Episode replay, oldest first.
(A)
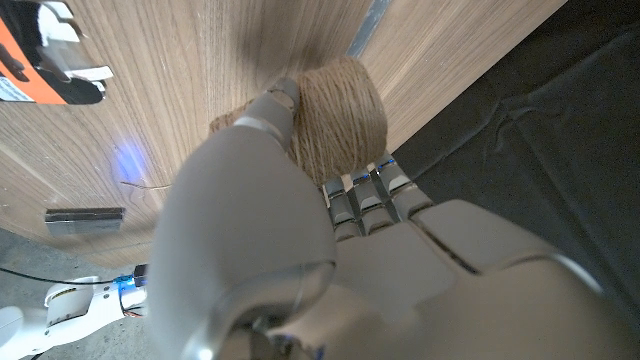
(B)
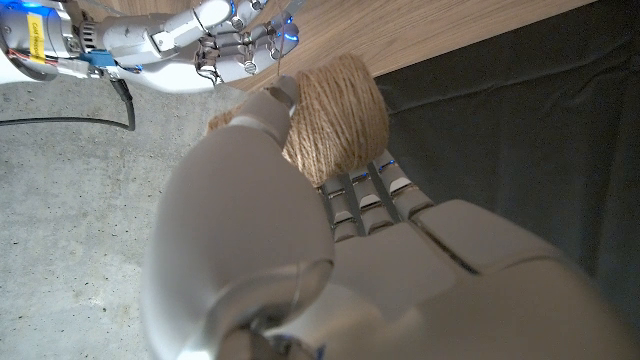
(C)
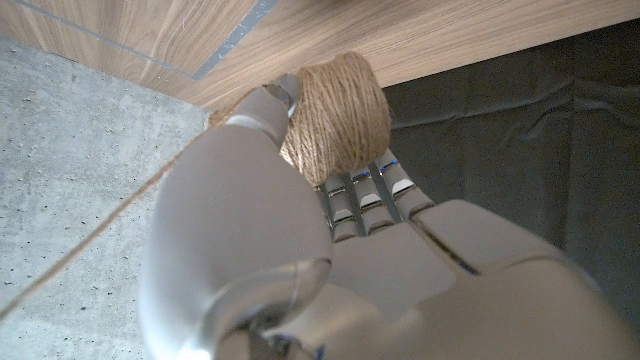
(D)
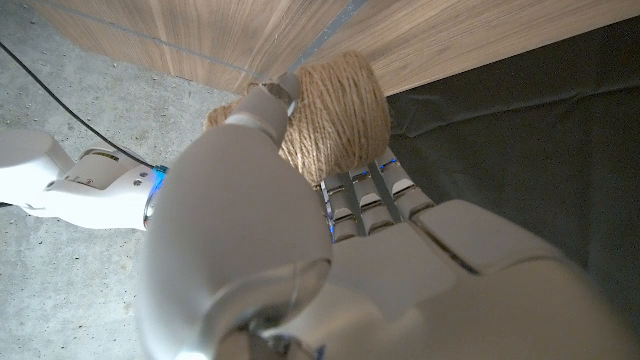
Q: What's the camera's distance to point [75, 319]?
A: 0.636 m
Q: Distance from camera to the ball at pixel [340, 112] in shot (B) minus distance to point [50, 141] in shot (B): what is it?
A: -0.473 m
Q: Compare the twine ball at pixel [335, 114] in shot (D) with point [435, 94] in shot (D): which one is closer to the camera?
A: the twine ball at pixel [335, 114] in shot (D)
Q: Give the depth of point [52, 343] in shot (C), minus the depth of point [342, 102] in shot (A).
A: 0.452 m
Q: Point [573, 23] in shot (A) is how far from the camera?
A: 0.281 m
